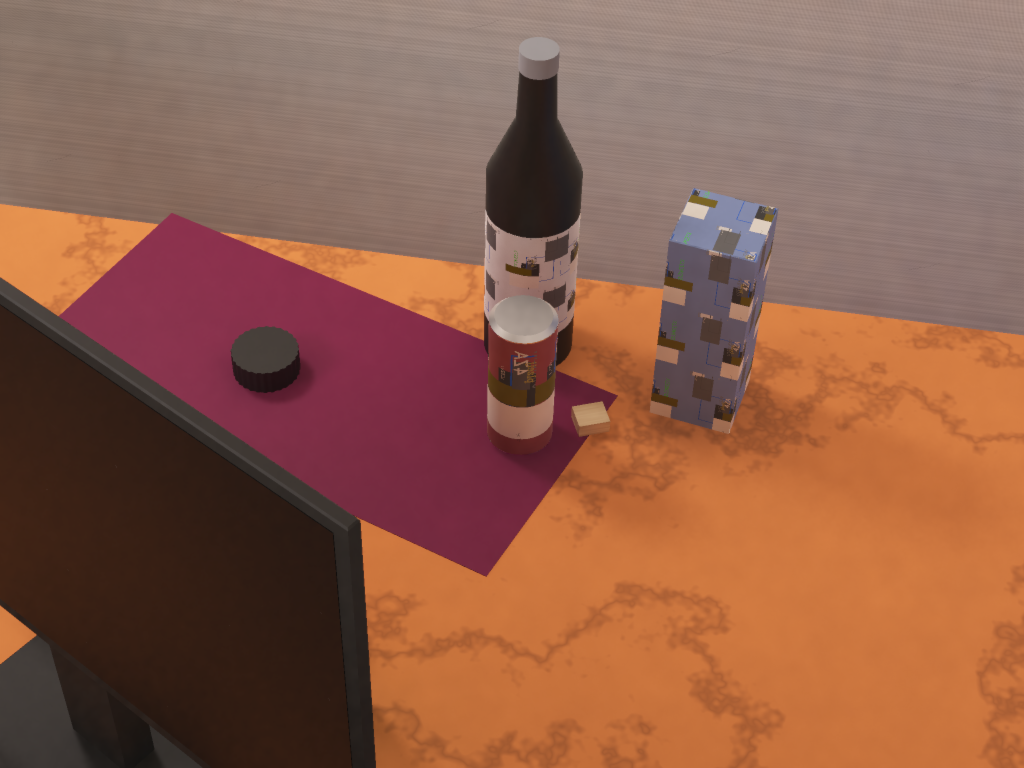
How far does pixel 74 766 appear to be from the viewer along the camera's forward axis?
3.900 ft

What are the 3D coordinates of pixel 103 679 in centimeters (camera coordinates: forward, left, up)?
(107.4, 25.1, -18.2)

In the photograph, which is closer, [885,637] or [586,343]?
[885,637]

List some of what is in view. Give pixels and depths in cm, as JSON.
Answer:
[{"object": "block", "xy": [590, 419], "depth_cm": 142.1}, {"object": "can", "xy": [521, 374], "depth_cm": 133.7}]

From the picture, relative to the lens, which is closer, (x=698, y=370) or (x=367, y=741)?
(x=367, y=741)

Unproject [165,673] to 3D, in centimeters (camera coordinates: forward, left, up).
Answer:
(99.6, 19.8, -16.5)

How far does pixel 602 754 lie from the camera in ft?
3.99

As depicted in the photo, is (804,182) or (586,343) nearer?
(586,343)

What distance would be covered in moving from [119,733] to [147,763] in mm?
49

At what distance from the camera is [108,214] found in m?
2.03

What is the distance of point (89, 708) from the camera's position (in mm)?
1159

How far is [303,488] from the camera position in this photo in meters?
0.77

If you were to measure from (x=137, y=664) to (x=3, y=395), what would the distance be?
193 mm

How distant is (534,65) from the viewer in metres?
1.28

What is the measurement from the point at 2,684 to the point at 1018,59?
1.09 metres

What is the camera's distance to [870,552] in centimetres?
134.7

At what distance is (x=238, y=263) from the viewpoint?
61.52 inches

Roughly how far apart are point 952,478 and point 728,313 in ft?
0.78
